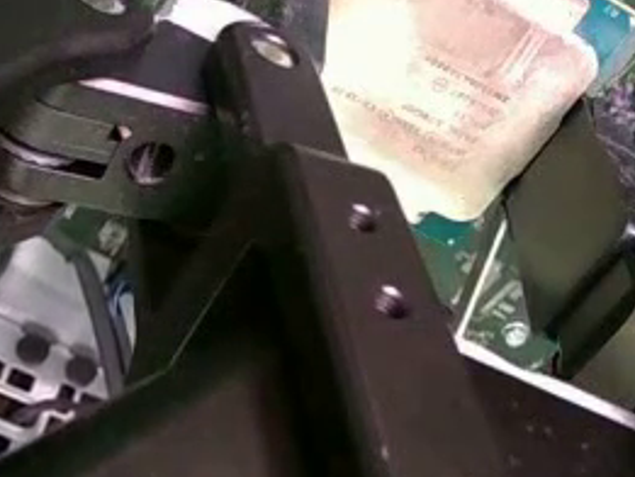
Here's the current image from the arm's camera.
Relative to the camera, the point at (222, 424) sits at a depth of 0.071 metres.
Seen from the camera, the point at (295, 142) lies at a depth of 0.096 metres.
The photo places the point at (444, 37) at a depth of 0.140 metres.
From the camera's viewpoint, the farther of the point at (412, 220) and the point at (142, 203) is the point at (412, 220).
The point at (108, 458) appears at a camera distance of 0.064 metres.
